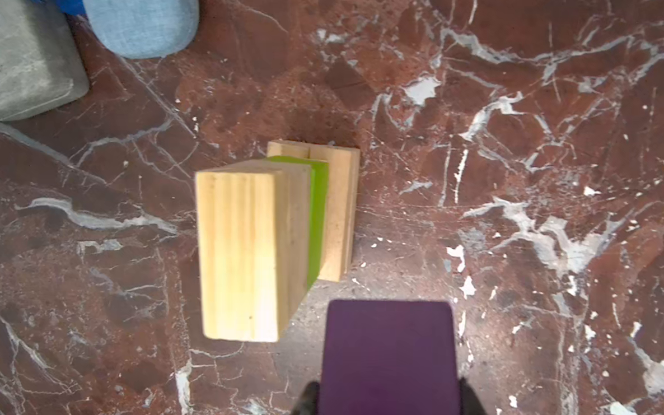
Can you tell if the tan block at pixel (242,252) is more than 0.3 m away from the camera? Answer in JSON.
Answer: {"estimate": false}
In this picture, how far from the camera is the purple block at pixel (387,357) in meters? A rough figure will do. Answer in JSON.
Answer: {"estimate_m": 0.08}
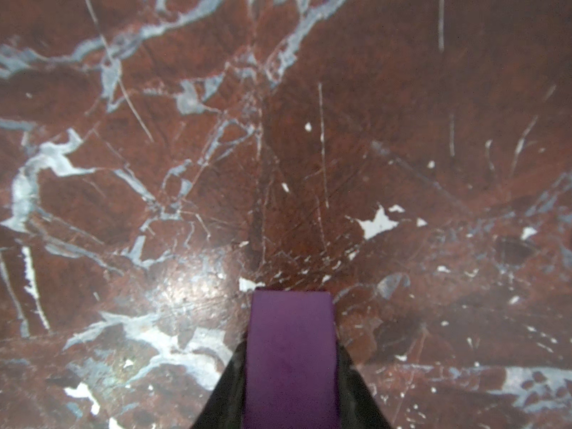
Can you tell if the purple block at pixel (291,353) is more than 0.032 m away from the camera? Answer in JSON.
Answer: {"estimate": true}
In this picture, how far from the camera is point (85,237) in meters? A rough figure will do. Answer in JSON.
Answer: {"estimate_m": 0.08}
